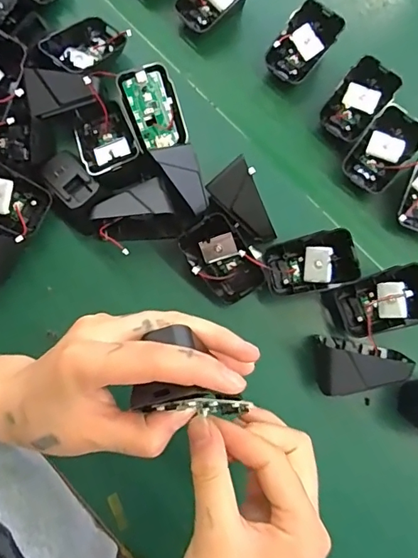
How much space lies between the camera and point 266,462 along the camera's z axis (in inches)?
9.93

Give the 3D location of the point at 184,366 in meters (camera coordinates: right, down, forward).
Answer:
(-0.011, 0.041, 0.222)

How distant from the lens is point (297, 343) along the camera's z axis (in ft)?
1.270

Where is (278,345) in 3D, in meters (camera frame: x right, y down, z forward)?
(0.056, 0.054, 0.384)

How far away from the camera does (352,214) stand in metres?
0.419

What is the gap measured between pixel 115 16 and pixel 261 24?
14.1 cm

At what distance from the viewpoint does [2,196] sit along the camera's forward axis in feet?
1.228

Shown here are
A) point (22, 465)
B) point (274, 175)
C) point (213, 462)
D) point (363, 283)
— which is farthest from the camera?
point (274, 175)

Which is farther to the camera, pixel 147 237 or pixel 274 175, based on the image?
pixel 274 175

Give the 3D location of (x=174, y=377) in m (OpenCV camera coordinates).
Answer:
(-0.016, 0.047, 0.224)

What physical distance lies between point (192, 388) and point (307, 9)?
35.1 cm

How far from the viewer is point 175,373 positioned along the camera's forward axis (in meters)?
0.224

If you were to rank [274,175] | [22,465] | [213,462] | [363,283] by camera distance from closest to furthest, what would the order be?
[213,462], [22,465], [363,283], [274,175]

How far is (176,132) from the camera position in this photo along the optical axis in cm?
38.5

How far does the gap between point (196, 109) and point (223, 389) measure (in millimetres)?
294

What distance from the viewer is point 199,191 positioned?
1.196 feet

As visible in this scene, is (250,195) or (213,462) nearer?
(213,462)

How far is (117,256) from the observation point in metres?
0.389

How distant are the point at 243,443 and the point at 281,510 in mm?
36

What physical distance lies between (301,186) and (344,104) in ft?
0.262

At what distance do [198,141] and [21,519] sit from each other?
32.1 centimetres

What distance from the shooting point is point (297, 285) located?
1.220 ft

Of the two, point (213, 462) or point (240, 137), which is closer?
point (213, 462)
